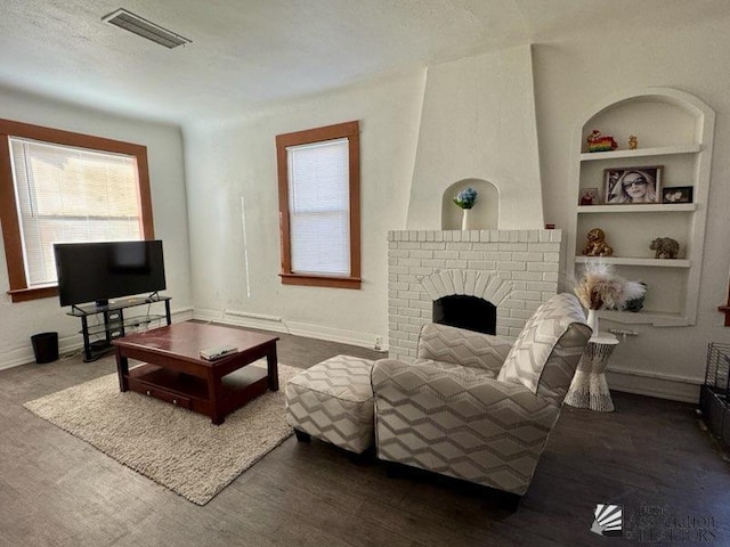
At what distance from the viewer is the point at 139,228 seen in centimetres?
443

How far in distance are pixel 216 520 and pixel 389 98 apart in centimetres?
340

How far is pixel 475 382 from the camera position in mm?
1546

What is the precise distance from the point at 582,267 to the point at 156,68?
379cm

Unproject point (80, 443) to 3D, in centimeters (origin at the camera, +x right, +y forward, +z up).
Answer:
(-168, 215, -101)

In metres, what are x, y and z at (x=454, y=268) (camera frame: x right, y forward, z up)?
(0.75, 3.04, 0.04)

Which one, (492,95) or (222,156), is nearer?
(492,95)

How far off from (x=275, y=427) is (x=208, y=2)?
8.42 ft

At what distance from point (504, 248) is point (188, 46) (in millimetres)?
2779

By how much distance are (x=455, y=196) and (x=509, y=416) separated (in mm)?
2123

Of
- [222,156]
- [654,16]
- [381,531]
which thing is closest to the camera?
[381,531]

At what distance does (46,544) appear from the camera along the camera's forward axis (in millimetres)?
1472

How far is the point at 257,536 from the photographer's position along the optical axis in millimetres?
1494

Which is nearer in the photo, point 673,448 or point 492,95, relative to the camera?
point 673,448

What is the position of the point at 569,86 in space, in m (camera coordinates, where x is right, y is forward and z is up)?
(1.54, 2.73, 1.41)

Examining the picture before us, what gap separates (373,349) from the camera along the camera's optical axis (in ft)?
12.3

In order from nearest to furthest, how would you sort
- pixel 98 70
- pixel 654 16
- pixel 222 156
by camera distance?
1. pixel 654 16
2. pixel 98 70
3. pixel 222 156

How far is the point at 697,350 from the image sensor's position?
8.41 feet

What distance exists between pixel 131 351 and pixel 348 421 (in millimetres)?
1829

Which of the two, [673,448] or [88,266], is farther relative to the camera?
[88,266]

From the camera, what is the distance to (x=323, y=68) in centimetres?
304

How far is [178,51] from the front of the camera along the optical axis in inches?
106

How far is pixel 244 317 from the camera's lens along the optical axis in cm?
470
